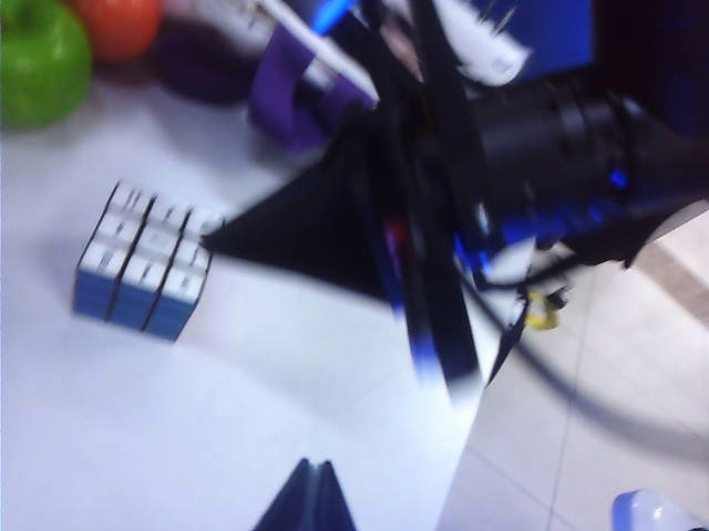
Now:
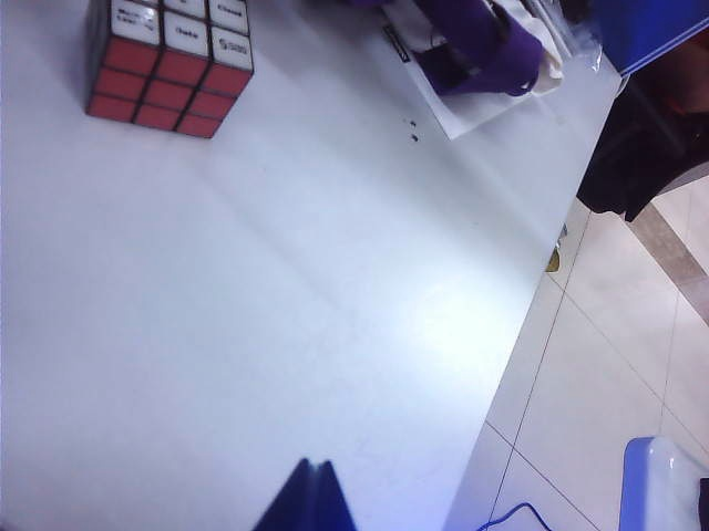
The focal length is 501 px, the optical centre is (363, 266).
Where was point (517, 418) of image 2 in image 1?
[552, 481]
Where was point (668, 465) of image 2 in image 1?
[653, 517]
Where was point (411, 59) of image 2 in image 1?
hidden
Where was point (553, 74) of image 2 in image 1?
hidden
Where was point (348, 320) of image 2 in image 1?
[313, 413]
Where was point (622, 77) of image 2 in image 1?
hidden
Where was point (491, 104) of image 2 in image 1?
hidden
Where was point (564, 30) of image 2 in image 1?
hidden
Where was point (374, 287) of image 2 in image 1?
[337, 380]
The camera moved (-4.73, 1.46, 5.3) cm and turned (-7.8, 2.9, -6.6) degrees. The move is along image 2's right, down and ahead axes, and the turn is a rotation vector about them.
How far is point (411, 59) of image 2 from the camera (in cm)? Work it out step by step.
In image 1: hidden, so can't triangulate
Estimated depth ≈ 37.1 cm
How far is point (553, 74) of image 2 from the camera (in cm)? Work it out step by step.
In image 1: hidden, so can't triangulate
Estimated depth ≈ 40.1 cm
